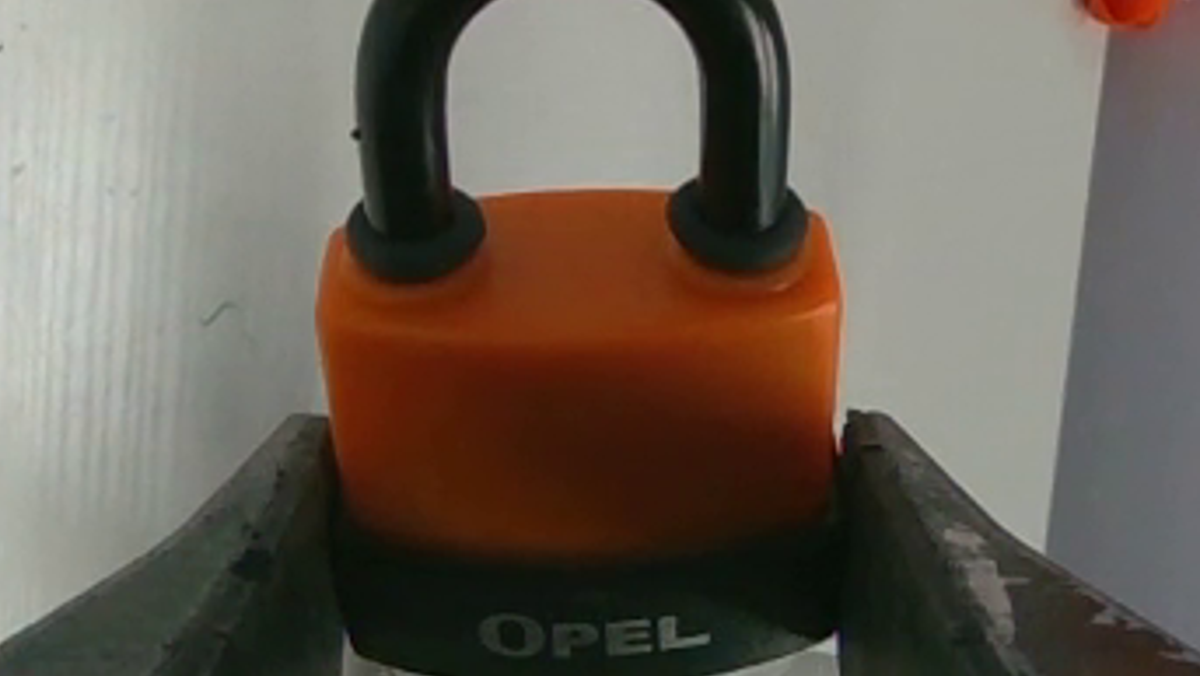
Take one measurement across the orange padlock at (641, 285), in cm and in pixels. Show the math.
True span ≈ 4.1 cm
Opposite edges: (323, 285), (837, 285)
Apparent span = 837 - 323 = 514 px
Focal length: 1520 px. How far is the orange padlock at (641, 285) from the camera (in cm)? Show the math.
Depth = focal length × true span / apparent span = 1520 × 4.1 / 514 = 12.1 cm
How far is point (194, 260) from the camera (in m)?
0.346
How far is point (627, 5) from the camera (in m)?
0.455
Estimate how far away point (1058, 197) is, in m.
0.719
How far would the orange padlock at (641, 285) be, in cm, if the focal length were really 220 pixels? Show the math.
Depth = focal length × true span / apparent span = 220 × 4.1 / 514 = 1.8 cm
